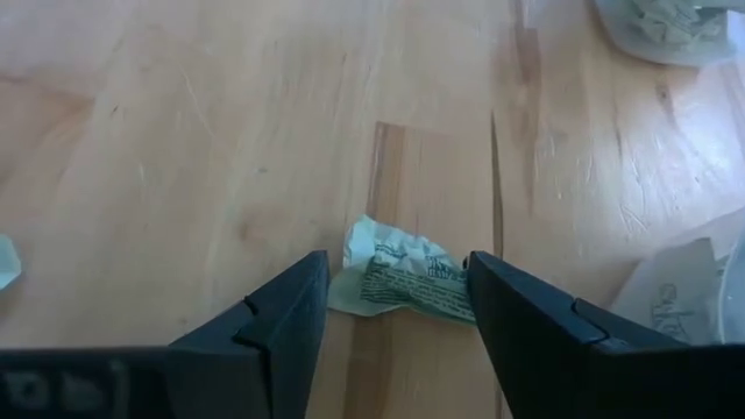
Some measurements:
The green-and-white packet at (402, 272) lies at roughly 4.2 inches from the camera.
